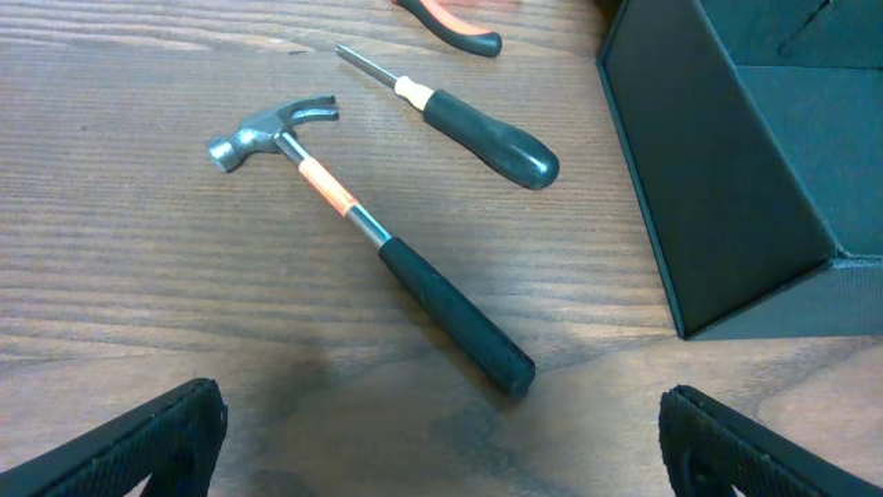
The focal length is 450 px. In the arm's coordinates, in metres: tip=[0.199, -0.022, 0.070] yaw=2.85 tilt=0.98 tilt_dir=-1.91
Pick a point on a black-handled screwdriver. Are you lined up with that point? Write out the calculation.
Black-handled screwdriver: at (513, 152)
Where the gripper would land if it went straight down: (426, 449)
Gap right in the picture ≈ 0.039 m
Gap up in the picture ≈ 0.131 m
Picture right, in the arm's axes = (cos(yaw), sin(yaw)) = (cos(2.85), sin(2.85)) = (-0.958, 0.287)
Picture up, in the arm's axes = (-sin(yaw), cos(yaw)) = (-0.287, -0.958)
Move = gap right × picture right + gap up × picture up = 0.039 × (-0.958, 0.287) + 0.131 × (-0.287, -0.958) = (-0.075, -0.114) m
Goal = tip + move = (0.199, -0.022) + (-0.075, -0.114) = (0.124, -0.136) m
Length of the move = √((-0.075)² + (-0.114)²) = 0.136 m
Lined up (within 0.02 m)? 0.136 ≥ 0.02, so no
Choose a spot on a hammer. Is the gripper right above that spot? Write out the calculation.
Hammer: at (265, 133)
Where the gripper would land if it went straight down: (426, 449)
Gap right in the picture ≈ -0.081 m
Gap up in the picture ≈ 0.138 m
Picture right, in the arm's axes = (cos(yaw), sin(yaw)) = (cos(2.85), sin(2.85)) = (-0.958, 0.287)
Picture up, in the arm's axes = (-sin(yaw), cos(yaw)) = (-0.287, -0.958)
Move = gap right × picture right + gap up × picture up = -0.081 × (-0.958, 0.287) + 0.138 × (-0.287, -0.958) = (0.038, -0.155) m
Goal = tip + move = (0.199, -0.022) + (0.038, -0.155) = (0.237, -0.177) m
Length of the move = √(0.038² + (-0.155)²) = 0.160 m
Lined up (within 0.02 m)? 0.160 ≥ 0.02, so no
